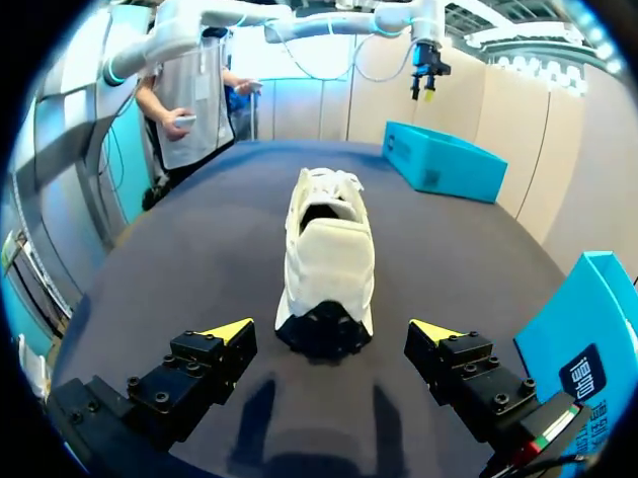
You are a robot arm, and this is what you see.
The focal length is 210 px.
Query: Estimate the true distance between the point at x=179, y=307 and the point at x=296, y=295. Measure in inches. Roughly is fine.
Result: 6 inches
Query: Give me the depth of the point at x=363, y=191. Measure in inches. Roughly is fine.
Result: 18 inches
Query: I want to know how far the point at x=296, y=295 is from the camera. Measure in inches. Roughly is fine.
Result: 6 inches
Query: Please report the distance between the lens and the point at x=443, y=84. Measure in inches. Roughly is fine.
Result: 56 inches
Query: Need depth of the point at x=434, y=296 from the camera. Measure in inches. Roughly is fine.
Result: 9 inches
